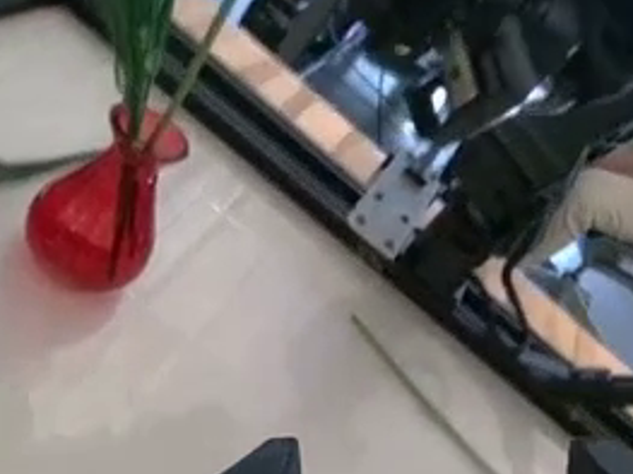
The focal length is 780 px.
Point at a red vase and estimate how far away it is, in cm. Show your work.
Location: (92, 210)
Edges: (68, 174), (149, 246)
Size in the image = √((149 - 68)² + (246 - 174)²) = 108 px
True size ≈ 5.7 cm
Depth = focal length · true size / size in the image = 780 · 5.7 / 108 = 41.2 cm
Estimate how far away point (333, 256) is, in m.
0.628
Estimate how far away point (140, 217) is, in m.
0.430
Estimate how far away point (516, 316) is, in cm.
72.8
